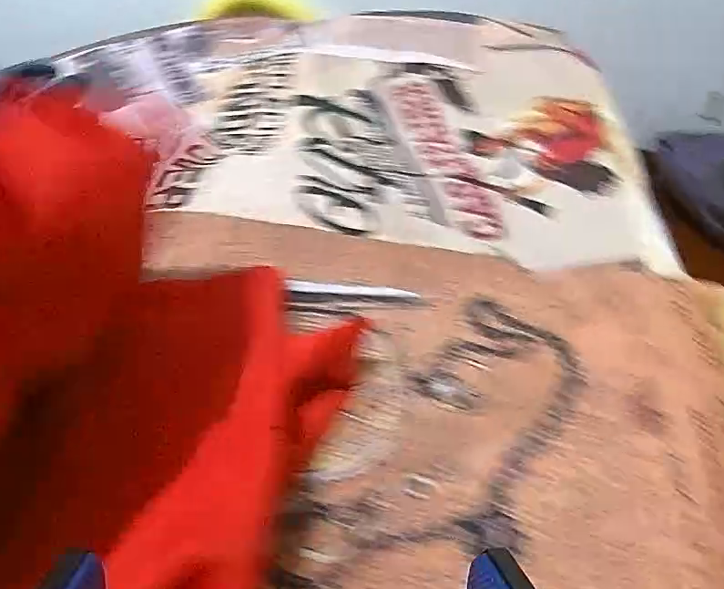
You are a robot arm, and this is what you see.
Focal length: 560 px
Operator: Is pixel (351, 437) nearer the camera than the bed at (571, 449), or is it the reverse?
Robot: the bed at (571, 449)
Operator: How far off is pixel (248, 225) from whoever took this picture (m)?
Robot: 0.396 m
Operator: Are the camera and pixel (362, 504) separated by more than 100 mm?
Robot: yes
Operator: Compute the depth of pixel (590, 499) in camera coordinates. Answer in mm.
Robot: 199 mm
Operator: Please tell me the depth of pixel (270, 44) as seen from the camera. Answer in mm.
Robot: 652 mm
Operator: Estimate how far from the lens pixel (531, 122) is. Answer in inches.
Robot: 22.6 in
